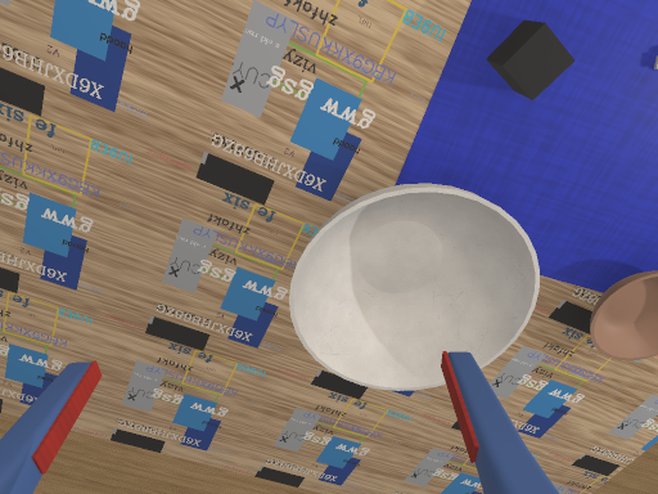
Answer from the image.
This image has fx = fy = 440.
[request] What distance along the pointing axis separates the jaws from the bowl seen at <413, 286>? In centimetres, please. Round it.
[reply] Roughly 22 centimetres.
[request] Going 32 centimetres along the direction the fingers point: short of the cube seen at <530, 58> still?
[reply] nope
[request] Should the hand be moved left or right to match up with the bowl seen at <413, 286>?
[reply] Right.
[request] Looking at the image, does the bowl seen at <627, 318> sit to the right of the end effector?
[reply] yep
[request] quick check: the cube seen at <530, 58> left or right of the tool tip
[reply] My answer: right.
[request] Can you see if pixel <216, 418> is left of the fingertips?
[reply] yep
